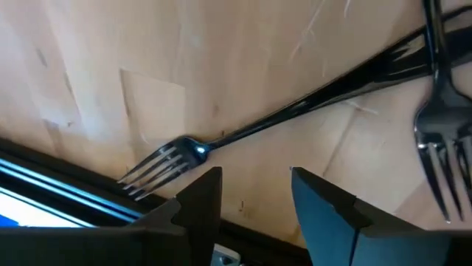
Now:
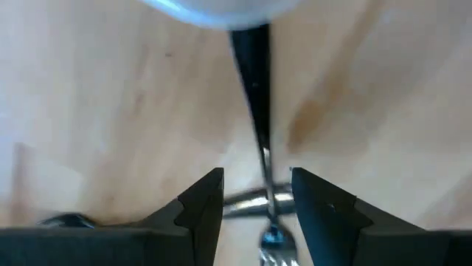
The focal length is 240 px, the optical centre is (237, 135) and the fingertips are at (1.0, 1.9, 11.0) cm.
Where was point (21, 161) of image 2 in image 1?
[125, 89]
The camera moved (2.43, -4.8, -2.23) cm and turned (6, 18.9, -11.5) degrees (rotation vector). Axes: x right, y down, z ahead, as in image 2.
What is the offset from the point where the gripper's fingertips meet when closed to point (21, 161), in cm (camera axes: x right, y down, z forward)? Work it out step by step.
In image 1: (125, 89)
Lens distortion: small
Without the rotation = (125, 89) rotated by (-6, -18.9, 11.5) degrees = (24, 72)
Disparity in y = 72 − 161 = -89 px
Pixels from centre = 72 − 135 = -63 px
Depth = (focal length × move down − pixels from centre × move ahead) / disparity = (240 × (-4.8) − (-63) × (-2.23)) / (-89) = (-1152 − 140.49) / (-89) = -1292.49 / (-89) = 14.5 cm
Right of the camera ≈ -13.3 cm
Down from the camera ≈ 1.6 cm
Offset = (right, down, depth) − fingertips = (-13.3, 1.6, 14.5) − (1.0, 1.9, 11.0) = (-14.3, -0.3, 3.5) cm
Would the fingertips close on that exact spot? no
